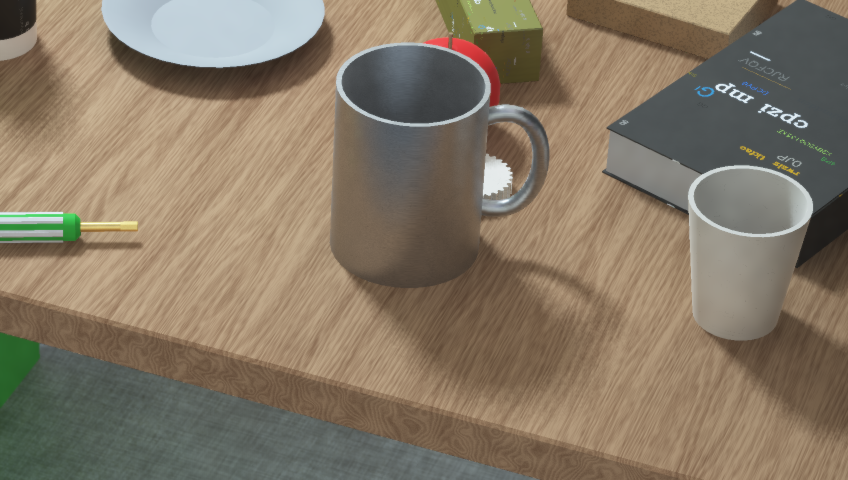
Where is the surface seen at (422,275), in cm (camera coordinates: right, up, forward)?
(-0.1, -2.0, 173.3)

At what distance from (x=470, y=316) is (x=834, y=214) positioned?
0.229 metres

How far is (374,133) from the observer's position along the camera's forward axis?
1.682 meters

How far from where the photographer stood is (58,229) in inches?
68.72

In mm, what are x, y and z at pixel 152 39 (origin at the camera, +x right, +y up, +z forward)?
(-170, 126, 1924)

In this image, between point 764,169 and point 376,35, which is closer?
point 764,169

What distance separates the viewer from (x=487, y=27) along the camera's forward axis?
6.215 ft

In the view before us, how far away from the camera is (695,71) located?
187.7 cm

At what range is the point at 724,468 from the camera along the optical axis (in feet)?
5.317

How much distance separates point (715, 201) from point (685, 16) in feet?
0.858

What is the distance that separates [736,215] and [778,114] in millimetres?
138

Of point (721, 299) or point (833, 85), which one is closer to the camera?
point (721, 299)

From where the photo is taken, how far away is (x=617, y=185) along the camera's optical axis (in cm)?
183.1

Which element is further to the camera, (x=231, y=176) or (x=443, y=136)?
(x=231, y=176)

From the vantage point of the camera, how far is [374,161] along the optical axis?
1.692 meters

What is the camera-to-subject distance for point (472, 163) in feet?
5.603

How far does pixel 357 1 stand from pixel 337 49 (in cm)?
6.1

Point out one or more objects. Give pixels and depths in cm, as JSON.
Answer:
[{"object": "cup", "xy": [744, 247], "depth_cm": 166.4}]
